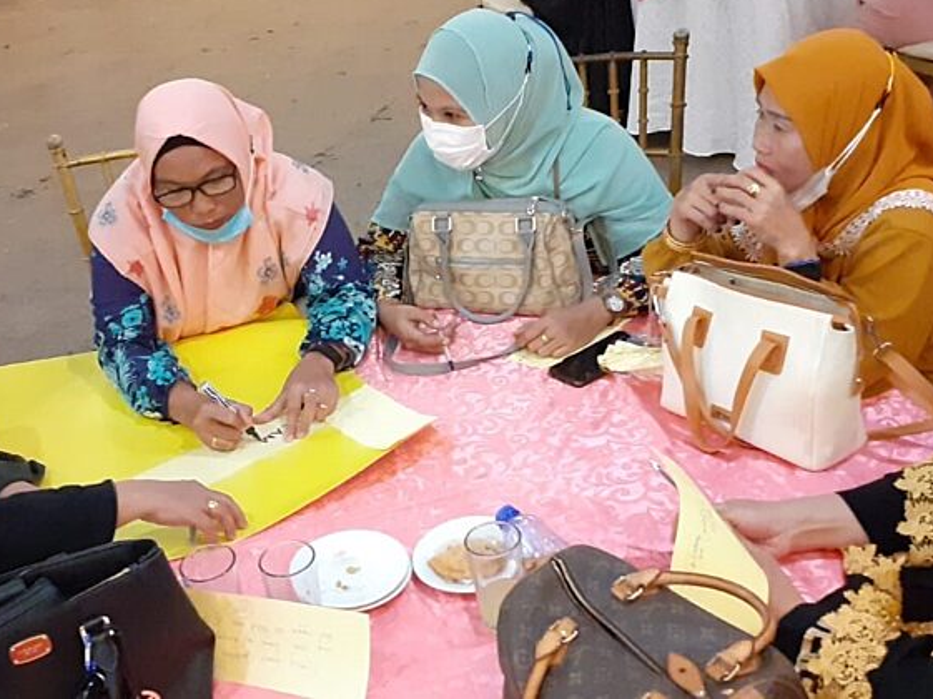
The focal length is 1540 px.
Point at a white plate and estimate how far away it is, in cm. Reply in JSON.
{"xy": [356, 570], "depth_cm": 173.7}
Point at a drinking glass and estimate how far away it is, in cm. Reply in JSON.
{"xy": [494, 565], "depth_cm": 166.2}
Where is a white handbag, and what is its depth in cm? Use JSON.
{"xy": [774, 361], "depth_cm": 179.1}
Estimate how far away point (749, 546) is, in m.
1.681
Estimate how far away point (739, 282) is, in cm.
183.9
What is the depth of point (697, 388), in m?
1.849
